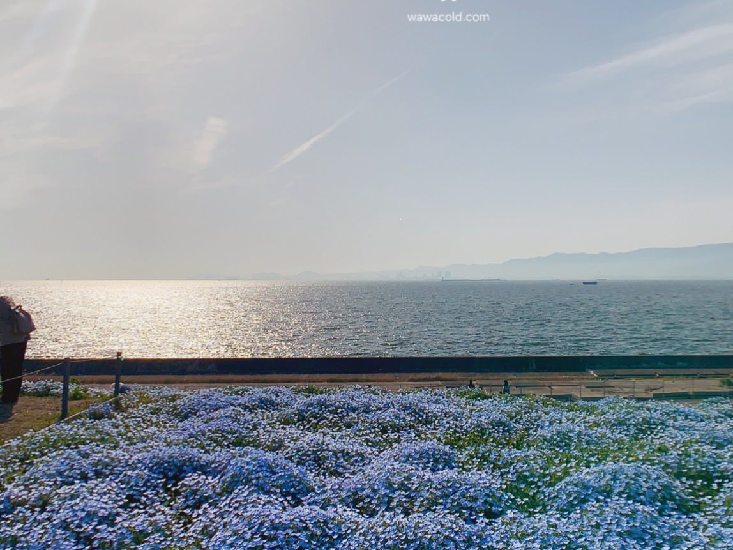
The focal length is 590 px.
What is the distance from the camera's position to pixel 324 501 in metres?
6.94

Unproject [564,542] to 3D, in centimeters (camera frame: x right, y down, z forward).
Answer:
(194, 263, 560)

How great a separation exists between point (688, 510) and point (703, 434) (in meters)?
2.89

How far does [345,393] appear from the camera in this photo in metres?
13.2

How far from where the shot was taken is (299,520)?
609 centimetres

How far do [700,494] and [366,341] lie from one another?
177ft

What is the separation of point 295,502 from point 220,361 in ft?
49.0

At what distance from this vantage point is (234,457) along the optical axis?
27.4 ft

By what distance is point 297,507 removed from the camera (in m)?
6.66

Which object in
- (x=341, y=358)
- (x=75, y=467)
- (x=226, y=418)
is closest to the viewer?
(x=75, y=467)

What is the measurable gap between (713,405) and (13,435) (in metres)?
13.4

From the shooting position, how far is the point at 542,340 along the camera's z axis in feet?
181

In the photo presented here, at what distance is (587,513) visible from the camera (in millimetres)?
6187

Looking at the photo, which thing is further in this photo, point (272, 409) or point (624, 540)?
point (272, 409)

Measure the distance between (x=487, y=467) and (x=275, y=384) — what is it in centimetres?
1112

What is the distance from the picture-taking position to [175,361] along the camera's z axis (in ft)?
69.6

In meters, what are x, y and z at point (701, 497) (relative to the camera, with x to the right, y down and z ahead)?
(4.07, 2.71, 6.85)

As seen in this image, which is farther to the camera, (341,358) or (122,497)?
(341,358)

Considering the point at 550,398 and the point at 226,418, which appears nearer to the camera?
the point at 226,418

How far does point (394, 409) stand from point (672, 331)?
2485 inches

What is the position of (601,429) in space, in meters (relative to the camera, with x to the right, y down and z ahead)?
(3.97, 2.62, 9.63)

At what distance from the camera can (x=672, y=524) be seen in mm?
5960

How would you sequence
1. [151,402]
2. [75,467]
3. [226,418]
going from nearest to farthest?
[75,467] < [226,418] < [151,402]
